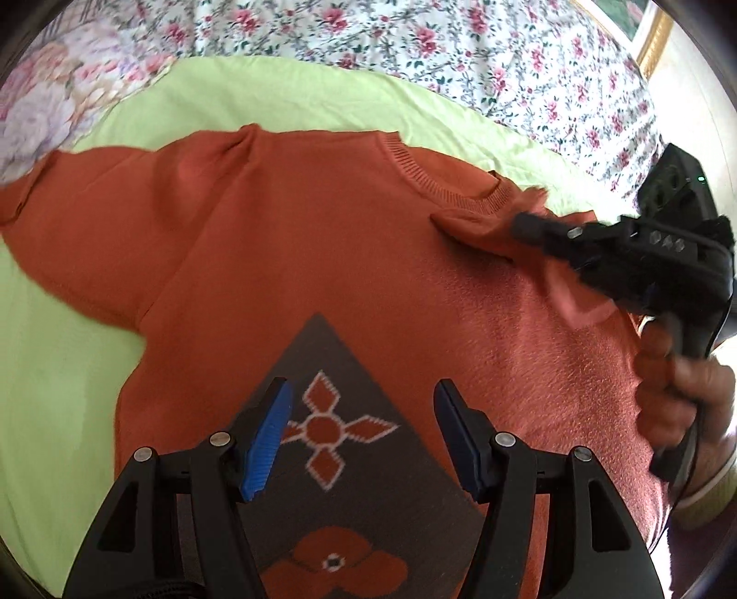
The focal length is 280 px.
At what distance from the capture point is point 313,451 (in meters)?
0.124

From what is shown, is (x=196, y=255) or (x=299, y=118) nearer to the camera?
(x=196, y=255)

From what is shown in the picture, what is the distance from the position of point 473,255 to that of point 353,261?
0.111 meters

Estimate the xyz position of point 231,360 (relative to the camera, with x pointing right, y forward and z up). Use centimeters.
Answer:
(-6.9, 13.6, -2.8)

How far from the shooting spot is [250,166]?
0.200 meters

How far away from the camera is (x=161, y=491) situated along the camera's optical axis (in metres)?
0.052

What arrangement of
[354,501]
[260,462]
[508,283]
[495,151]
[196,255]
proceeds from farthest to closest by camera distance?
[495,151] → [508,283] → [196,255] → [354,501] → [260,462]

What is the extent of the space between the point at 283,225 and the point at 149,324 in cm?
11.2

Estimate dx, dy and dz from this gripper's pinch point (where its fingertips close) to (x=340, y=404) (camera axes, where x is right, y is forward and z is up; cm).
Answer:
(-1.2, 1.0, -1.6)

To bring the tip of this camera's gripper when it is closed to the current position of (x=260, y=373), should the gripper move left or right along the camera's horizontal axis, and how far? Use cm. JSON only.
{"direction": "left", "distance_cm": 5.3}

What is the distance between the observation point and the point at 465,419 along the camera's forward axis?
8.4 centimetres

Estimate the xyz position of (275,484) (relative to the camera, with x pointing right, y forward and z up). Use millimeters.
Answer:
(-42, 111, -84)

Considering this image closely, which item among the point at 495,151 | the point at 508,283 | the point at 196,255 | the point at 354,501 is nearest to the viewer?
the point at 354,501

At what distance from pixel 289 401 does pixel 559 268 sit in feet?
0.536

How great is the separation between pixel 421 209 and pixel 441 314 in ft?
0.349

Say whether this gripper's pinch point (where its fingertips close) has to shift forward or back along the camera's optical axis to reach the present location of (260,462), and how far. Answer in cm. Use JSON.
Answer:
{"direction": "back", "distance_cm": 5.8}

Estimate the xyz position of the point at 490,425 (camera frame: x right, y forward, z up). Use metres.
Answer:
(0.042, 0.081, -0.039)

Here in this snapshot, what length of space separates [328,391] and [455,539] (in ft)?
0.369

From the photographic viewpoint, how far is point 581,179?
1.461ft

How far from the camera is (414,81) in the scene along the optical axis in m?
0.354

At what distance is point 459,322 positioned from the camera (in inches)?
7.47

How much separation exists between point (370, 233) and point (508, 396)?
0.153 metres

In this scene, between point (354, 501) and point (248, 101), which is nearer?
point (354, 501)

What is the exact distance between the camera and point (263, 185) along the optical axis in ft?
0.658

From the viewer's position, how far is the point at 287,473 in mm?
115

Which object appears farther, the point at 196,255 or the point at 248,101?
the point at 248,101

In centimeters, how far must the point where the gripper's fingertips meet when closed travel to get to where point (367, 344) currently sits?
3.4
